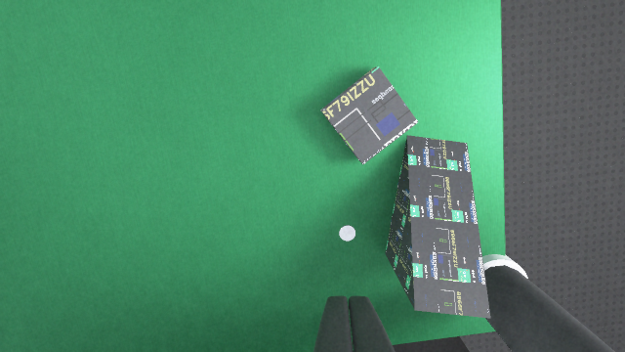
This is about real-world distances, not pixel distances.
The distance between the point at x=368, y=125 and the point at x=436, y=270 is 7.2 in.
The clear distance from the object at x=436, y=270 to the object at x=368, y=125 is 0.5 in.
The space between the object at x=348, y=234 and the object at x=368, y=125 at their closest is 3.6 in.
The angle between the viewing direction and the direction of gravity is 12 degrees.
